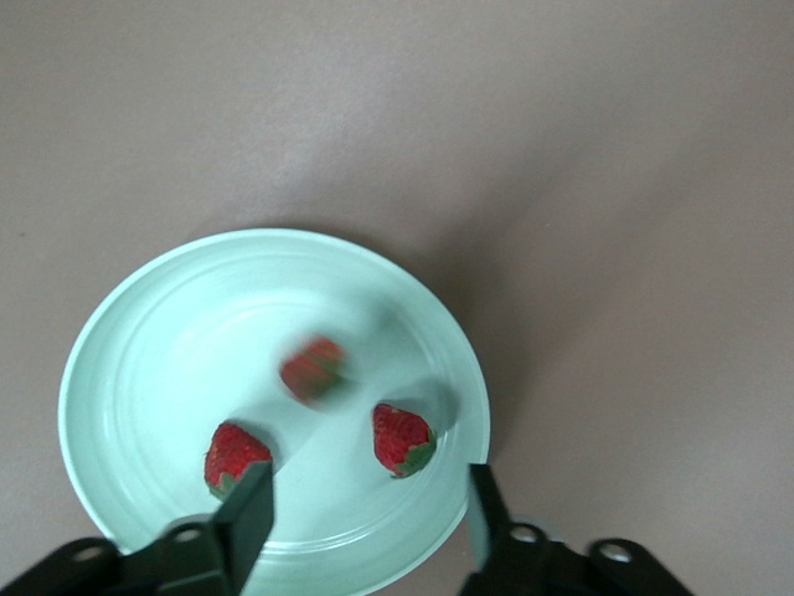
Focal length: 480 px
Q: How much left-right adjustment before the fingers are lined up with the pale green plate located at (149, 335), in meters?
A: left: 0.107 meters
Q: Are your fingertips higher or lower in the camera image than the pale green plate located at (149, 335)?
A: lower
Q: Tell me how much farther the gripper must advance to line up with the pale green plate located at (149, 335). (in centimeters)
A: 6.2 centimeters
